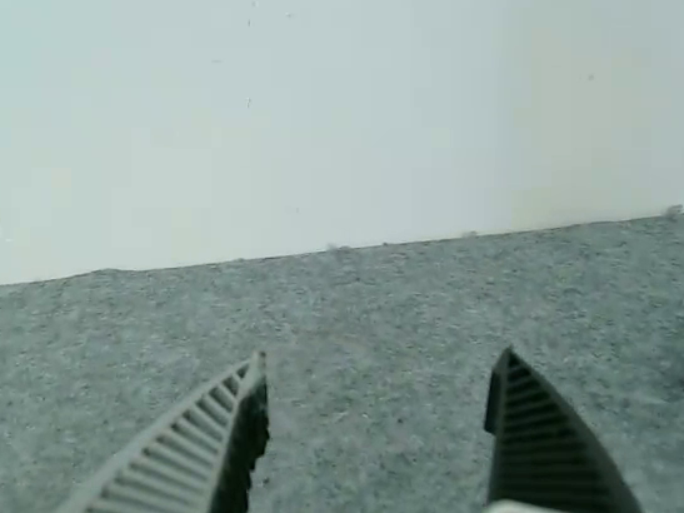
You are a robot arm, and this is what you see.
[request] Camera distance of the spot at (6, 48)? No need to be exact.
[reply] 34 cm.
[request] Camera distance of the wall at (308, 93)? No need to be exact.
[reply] 39 cm.
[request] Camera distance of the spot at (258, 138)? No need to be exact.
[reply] 40 cm.
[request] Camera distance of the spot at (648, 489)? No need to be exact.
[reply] 26 cm.
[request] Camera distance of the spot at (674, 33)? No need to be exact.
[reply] 41 cm.
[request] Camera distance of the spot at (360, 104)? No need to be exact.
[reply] 40 cm.
